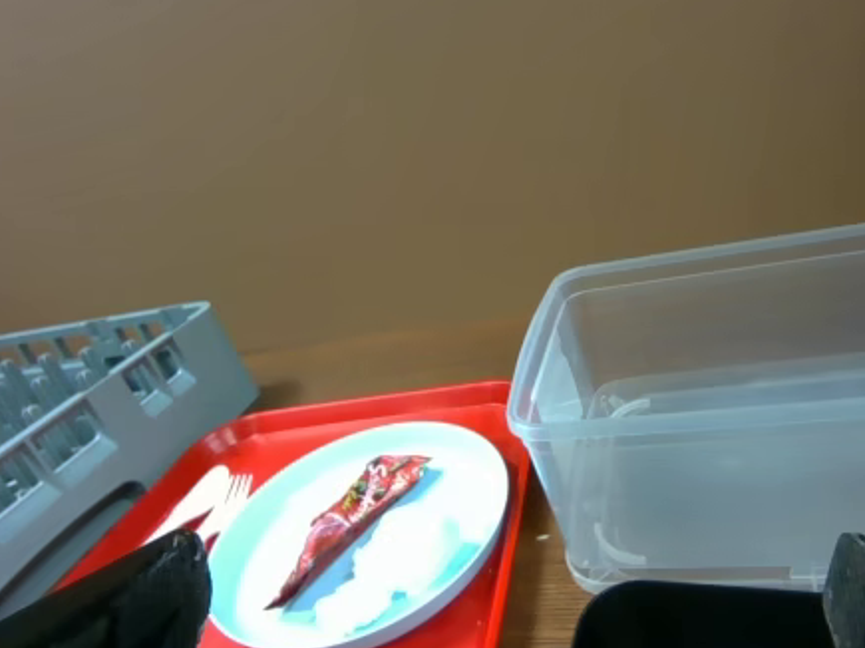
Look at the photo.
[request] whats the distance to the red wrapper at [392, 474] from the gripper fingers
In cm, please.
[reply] 34.8 cm
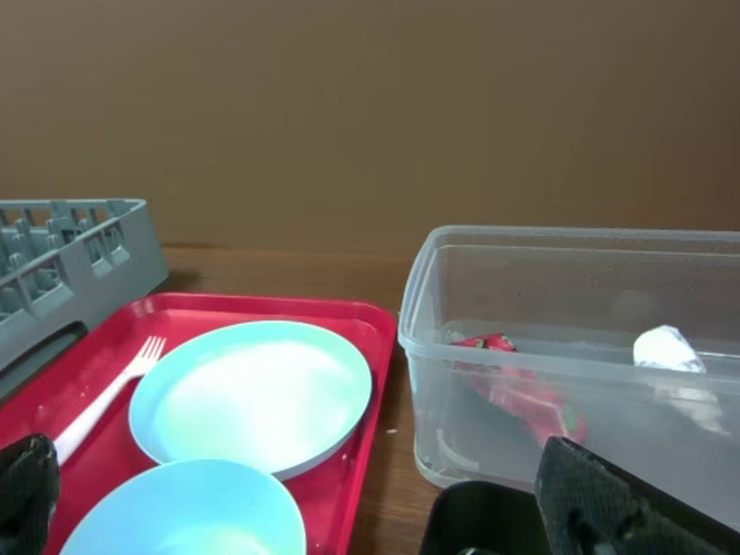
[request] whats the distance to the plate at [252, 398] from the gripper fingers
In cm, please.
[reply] 31.0 cm
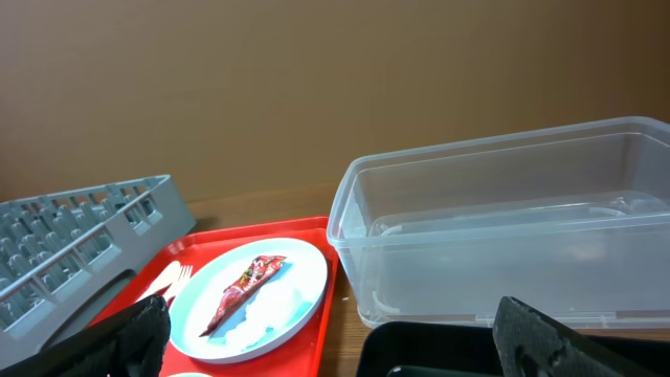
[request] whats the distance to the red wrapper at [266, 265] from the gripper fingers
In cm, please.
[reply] 34.8 cm
